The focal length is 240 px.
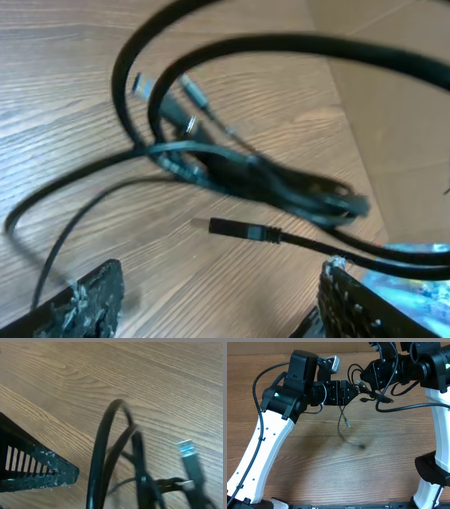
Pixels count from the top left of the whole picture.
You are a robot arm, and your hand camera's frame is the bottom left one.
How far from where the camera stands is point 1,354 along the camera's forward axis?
0.687 metres

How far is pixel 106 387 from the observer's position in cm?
55.1

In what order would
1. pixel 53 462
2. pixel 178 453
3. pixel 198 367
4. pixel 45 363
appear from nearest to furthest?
pixel 53 462
pixel 178 453
pixel 198 367
pixel 45 363

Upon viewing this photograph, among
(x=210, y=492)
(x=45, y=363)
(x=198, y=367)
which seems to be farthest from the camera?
(x=45, y=363)

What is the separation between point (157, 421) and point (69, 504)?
0.820 ft

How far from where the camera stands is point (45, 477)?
0.185 metres

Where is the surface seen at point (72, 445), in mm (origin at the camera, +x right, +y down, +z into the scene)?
(-89, 45, 537)

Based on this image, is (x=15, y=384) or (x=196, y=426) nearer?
(x=196, y=426)

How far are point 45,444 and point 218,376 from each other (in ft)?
1.299

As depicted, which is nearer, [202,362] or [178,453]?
[178,453]

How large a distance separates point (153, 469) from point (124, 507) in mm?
92

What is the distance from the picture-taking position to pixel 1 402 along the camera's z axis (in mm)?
638

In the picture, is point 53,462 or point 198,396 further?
point 198,396

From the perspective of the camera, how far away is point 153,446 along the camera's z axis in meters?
0.482

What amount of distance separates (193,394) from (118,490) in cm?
24.0

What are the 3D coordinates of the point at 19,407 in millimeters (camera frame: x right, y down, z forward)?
(-237, -47, 613)

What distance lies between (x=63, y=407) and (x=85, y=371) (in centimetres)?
10.1

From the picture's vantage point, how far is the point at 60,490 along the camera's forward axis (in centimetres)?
51.5

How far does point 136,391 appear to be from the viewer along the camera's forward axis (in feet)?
1.726

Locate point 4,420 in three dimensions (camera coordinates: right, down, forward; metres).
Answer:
(-0.077, -0.003, 0.172)

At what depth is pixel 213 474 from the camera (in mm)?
436

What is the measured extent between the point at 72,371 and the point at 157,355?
0.674 feet

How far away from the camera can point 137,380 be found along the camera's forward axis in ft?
1.748
